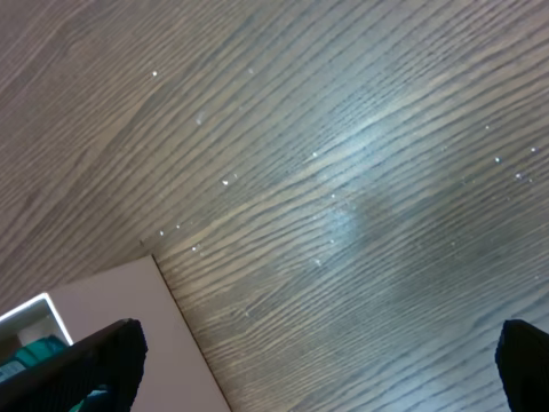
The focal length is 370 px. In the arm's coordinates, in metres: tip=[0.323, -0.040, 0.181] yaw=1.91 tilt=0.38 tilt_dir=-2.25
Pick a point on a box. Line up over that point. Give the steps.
Box: at (69, 313)
Going straight down, the gripper lands at: (369, 225)
Gap right in the picture ≈ -0.181 m
Gap up in the picture ≈ -0.050 m
Picture right, in the arm's axes = (cos(yaw), sin(yaw)) = (cos(1.91), sin(1.91)) = (-0.333, 0.943)
Picture up, in the arm's axes = (-sin(yaw), cos(yaw)) = (-0.943, -0.333)
Move = gap right × picture right + gap up × picture up = -0.181 × (-0.333, 0.943) + (-0.050) × (-0.943, -0.333) = (0.107, -0.154) m
Target = tip + move = (0.323, -0.040) + (0.107, -0.154) = (0.430, -0.194) m
Distance to move = √(0.107² + (-0.154)²) = 0.188 m
Already lined up (within 0.02 m)? 0.188 ≥ 0.02, so no
